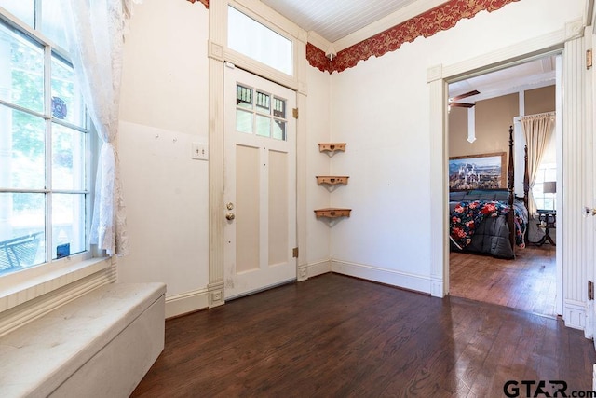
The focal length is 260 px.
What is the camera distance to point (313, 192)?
124 inches

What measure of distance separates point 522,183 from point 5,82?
24.3ft

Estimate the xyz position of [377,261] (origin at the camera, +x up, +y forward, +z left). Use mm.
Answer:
(-687, 2914, -877)

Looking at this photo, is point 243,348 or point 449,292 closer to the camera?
point 243,348

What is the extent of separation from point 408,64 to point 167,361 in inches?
125

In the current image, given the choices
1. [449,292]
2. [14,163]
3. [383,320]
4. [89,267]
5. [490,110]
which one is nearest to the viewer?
[14,163]

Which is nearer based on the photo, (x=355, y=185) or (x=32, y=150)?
(x=32, y=150)

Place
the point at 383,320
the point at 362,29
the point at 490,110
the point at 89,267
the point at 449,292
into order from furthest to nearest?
the point at 490,110
the point at 362,29
the point at 449,292
the point at 383,320
the point at 89,267

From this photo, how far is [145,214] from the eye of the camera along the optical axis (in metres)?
1.92

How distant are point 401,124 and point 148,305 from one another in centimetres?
265

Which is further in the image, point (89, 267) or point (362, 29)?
point (362, 29)

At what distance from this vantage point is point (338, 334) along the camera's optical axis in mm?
1796

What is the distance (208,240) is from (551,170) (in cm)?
646

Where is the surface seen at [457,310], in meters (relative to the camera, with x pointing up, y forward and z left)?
(-0.91, 2.16, -1.31)

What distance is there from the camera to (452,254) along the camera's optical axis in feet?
13.8

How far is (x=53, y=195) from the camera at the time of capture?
136 centimetres

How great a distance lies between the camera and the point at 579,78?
72.7 inches

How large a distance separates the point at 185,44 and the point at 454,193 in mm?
6105

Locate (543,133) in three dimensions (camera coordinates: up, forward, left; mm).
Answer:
(1282, 5203, -4827)

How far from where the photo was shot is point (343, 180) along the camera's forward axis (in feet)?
10.4

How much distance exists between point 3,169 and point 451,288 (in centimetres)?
336

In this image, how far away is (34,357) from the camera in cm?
86

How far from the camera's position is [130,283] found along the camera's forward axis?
1616 millimetres
